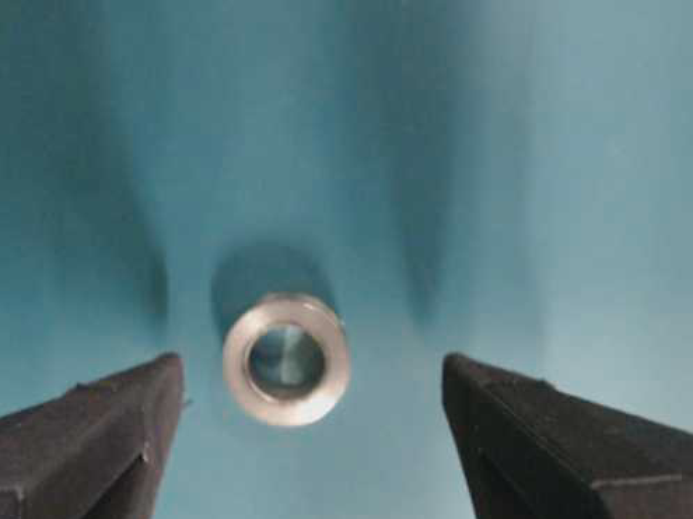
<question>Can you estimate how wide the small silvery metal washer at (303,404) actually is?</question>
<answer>Somewhere near 2 centimetres.</answer>
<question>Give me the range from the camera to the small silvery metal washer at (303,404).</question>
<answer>About 16 centimetres.</answer>
